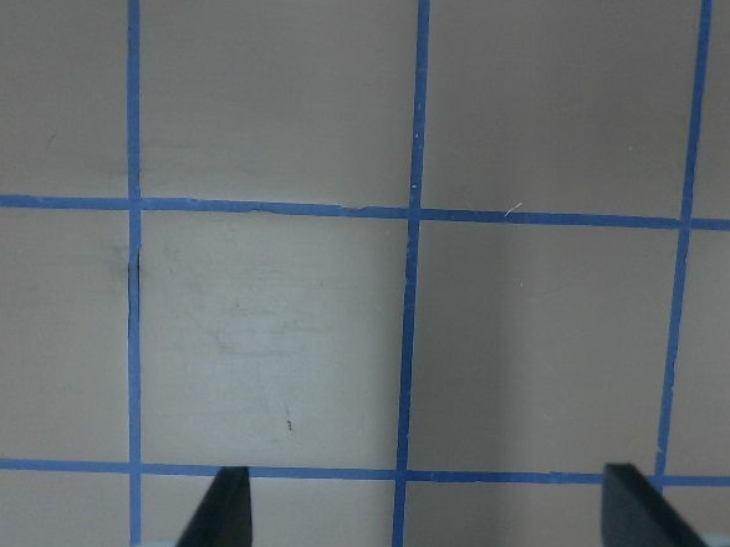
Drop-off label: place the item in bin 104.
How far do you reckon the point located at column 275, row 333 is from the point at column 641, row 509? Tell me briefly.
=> approx 0.413 m
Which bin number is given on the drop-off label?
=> bin 104
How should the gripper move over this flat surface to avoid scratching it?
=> Keep the fingertips slightly raised
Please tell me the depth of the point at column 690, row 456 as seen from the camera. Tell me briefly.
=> 0.526 m from the camera.
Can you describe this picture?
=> A worn grey surface is divided into squares by blue lines, with two dark gripper fingertips at the bottom edge and no objects to pick up.
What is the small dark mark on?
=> the grey surface
